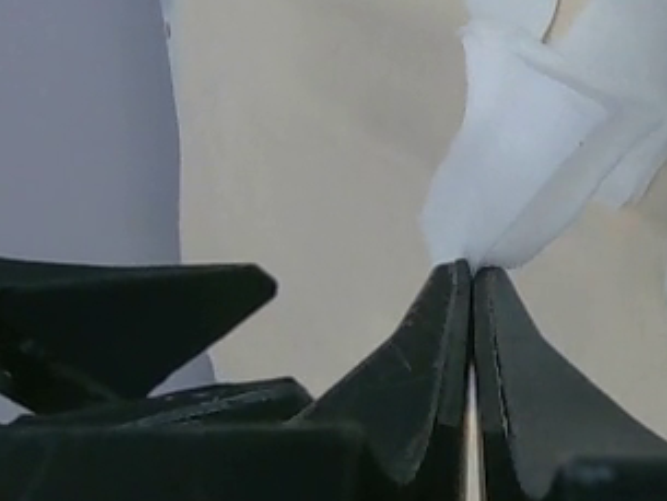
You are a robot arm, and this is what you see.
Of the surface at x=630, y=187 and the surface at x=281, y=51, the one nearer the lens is the surface at x=630, y=187.
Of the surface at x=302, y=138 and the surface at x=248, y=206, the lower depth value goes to the surface at x=302, y=138.
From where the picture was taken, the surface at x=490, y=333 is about 0.108m away.
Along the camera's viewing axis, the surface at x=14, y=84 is 0.643m out.
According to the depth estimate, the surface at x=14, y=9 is 0.623m from the camera.
